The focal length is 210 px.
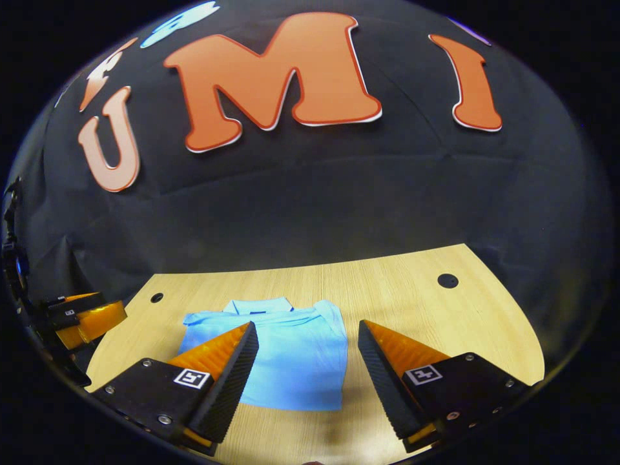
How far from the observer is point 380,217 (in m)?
0.424

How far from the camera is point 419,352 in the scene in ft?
0.285

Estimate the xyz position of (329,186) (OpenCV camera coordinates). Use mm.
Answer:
(36, -98, 380)

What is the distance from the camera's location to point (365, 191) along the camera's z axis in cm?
38.3

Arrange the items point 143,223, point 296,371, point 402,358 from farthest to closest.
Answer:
point 143,223, point 296,371, point 402,358

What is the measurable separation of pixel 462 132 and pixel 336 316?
0.480 metres

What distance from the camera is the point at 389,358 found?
88 millimetres

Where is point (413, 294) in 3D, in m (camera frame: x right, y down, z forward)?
(0.215, 0.144, 0.374)

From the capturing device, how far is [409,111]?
0.882ft

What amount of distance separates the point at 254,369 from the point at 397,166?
1.571ft

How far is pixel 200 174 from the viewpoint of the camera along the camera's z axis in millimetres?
361

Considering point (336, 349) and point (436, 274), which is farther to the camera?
point (436, 274)

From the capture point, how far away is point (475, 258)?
1.352 feet

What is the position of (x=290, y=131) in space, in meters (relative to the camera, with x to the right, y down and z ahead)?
(-0.030, -0.192, 0.309)

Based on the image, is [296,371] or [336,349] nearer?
[296,371]

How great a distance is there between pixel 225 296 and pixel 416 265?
0.489m

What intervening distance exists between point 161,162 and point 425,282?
0.647m

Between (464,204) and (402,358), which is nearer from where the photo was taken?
(402,358)

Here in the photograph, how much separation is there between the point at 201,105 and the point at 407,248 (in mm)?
581

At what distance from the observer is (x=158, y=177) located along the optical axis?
360mm

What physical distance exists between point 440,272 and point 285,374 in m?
0.405

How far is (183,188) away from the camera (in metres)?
0.381

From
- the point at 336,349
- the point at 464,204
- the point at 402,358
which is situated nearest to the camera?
the point at 402,358
